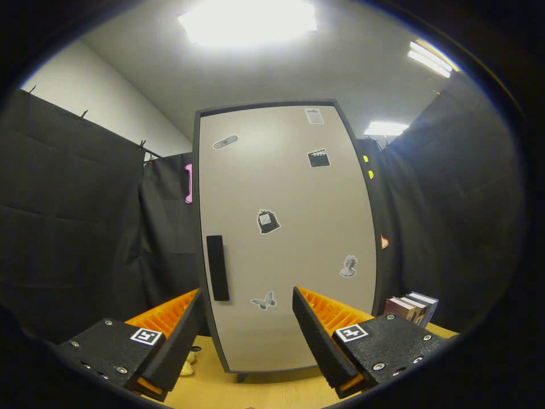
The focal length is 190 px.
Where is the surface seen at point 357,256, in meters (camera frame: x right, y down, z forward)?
(0.171, 0.114, 0.327)

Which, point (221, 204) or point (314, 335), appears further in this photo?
point (221, 204)

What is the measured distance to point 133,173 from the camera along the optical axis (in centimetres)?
114.2

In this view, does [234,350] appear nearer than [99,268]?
Yes

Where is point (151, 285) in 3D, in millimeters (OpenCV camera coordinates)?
(-799, 624, 939)

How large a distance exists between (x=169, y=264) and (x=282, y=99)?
47.72 inches

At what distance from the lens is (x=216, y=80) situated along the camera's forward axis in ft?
5.400

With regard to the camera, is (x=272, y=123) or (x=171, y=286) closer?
(x=272, y=123)

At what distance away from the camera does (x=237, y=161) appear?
369 mm

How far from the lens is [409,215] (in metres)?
0.854

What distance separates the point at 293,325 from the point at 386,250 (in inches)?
41.11

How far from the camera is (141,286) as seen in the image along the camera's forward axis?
0.880 meters

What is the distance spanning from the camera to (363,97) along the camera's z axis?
1935mm

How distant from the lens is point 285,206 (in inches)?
13.66

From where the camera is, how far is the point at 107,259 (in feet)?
2.407

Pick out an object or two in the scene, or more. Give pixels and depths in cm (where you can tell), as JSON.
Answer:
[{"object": "cabinet", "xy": [285, 238], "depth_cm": 33.3}, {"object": "worktop", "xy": [246, 392]}]

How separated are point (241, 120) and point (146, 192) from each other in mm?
1203

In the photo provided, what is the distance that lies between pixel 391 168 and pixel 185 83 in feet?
7.599
